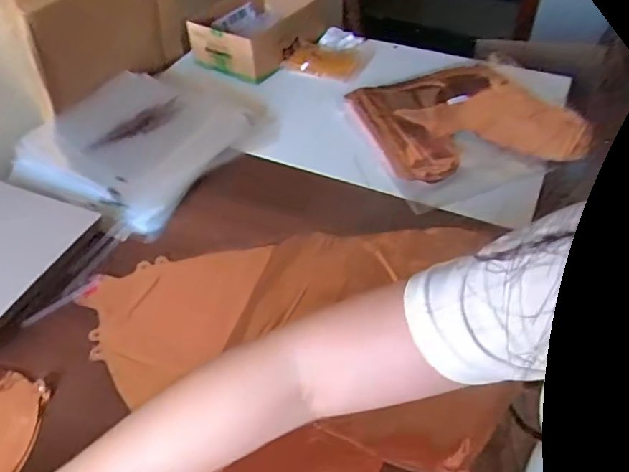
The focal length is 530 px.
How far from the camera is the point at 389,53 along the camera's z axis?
93.9 centimetres

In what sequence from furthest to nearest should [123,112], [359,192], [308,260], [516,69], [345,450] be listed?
[516,69]
[123,112]
[359,192]
[308,260]
[345,450]

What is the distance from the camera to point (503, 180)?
64.2 cm

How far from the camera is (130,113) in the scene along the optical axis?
2.398 feet

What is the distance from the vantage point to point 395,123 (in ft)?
2.411

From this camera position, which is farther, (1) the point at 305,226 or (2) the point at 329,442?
(1) the point at 305,226

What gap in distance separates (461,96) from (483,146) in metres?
0.136

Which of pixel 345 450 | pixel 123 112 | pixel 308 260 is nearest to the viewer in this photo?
pixel 345 450

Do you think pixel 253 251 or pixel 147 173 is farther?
pixel 147 173

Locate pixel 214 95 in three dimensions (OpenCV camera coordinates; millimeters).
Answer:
(-146, -206, 770)

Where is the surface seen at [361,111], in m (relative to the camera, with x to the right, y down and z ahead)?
(0.066, -0.175, 0.740)

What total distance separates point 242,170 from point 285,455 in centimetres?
34.9

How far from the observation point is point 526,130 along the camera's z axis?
0.763 metres

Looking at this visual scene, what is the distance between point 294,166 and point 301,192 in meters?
0.068

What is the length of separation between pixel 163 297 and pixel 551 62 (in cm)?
76.9

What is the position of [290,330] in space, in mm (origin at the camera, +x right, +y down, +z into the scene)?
(-16, 61, 341)

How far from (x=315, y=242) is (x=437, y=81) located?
14.95 inches

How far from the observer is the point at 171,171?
0.663 meters

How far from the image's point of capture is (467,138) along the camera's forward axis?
701mm

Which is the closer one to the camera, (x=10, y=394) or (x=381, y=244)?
(x=10, y=394)

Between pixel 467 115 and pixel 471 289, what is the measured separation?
0.527 m

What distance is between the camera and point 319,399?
0.343 meters

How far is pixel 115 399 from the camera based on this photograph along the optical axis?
17.83 inches
